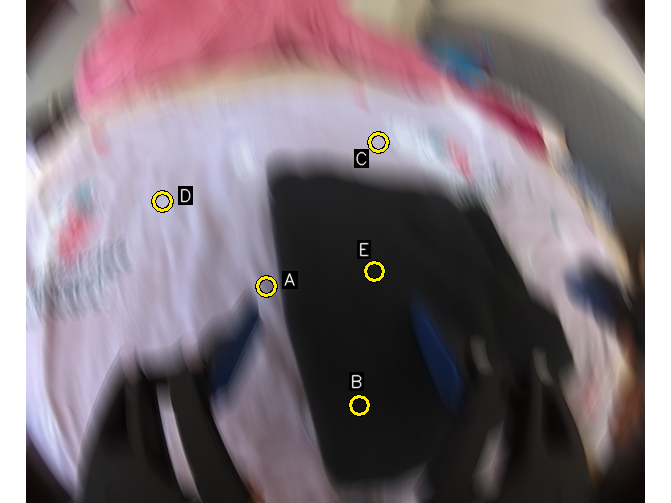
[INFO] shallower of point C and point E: point E
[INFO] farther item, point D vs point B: point D
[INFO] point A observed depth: 7.1 inches
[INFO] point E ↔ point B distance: 3.2 inches
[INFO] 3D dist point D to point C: 11.8 inches
